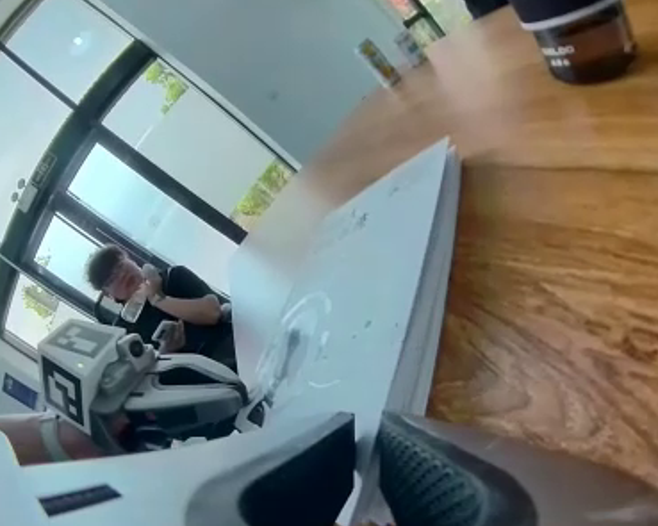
The surface at [384, 273] is how far from the camera, in m? Reply in plain English. Answer: The surface at [384, 273] sits about 0.16 metres away.
Quick one: the surface at [387, 386] or the surface at [359, 70], which is farther out from the camera? Reply in plain English. Answer: Probably the surface at [359, 70].
Which one's nearer, the surface at [255, 132] or the surface at [241, 73]? Reply in plain English. Answer: That would be the surface at [241, 73].
Give me the range from the camera to the surface at [123, 241]. Use m. Reply in plain English. Answer: 2.57 metres, roughly.
Distance, the surface at [123, 241] to the surface at [384, 273], in m? Reply in plain English. Answer: Around 3.27 metres, point to point.
